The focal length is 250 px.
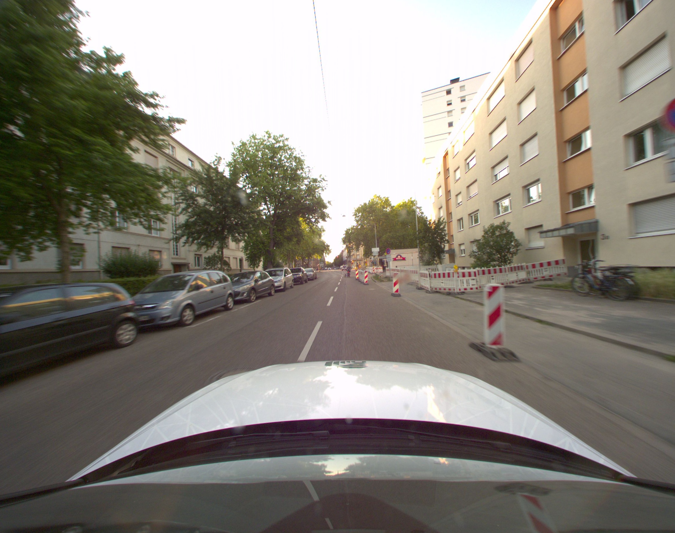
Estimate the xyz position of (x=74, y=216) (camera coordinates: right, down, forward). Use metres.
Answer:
(-9.92, -1.78, 9.35)

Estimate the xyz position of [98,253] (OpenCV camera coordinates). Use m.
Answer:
(-17.51, -0.85, 18.16)

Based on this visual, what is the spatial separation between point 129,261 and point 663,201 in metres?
25.9

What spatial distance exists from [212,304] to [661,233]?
52.8ft

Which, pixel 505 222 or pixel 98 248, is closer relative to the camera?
pixel 505 222

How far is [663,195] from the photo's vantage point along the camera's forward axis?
915cm

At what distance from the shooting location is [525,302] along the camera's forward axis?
819cm

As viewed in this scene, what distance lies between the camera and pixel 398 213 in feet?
209

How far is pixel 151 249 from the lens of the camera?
2314 centimetres

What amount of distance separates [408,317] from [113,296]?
7.16 m

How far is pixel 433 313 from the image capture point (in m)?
7.79

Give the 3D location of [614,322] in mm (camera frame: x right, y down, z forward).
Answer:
(5743, 1200, 5320)

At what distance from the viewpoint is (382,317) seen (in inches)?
294

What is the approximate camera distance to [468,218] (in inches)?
1007

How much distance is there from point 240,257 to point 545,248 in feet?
132

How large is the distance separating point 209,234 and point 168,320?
12.8 m

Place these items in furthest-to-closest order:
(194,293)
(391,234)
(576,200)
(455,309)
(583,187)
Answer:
(391,234), (576,200), (583,187), (455,309), (194,293)

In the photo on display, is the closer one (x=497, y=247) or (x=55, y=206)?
(x=55, y=206)

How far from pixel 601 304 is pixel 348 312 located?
281 inches

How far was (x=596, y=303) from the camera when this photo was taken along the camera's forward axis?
7244mm

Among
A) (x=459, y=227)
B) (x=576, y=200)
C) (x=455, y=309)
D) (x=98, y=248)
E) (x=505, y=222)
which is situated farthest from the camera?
(x=459, y=227)

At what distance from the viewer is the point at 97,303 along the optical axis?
530cm
